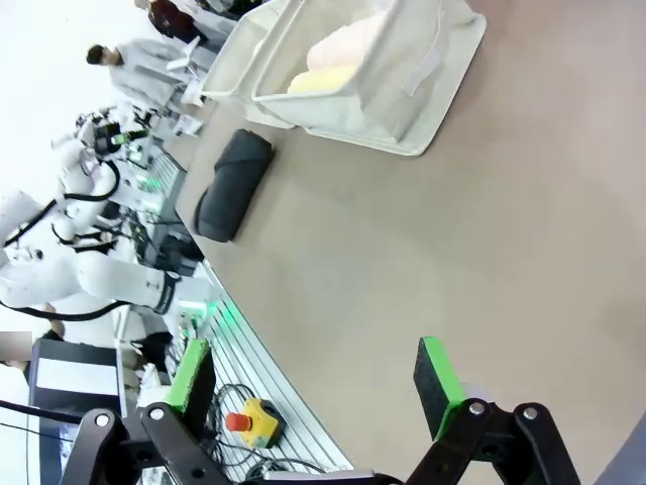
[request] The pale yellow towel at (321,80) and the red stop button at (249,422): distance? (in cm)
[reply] 60.1cm.
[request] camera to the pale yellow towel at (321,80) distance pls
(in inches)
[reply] 17.6in.
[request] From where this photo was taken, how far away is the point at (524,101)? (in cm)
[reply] 30.5cm.
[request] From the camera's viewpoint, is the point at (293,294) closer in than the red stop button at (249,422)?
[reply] Yes.
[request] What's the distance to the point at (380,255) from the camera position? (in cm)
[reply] 40.0cm.
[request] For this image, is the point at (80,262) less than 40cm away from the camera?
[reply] No.
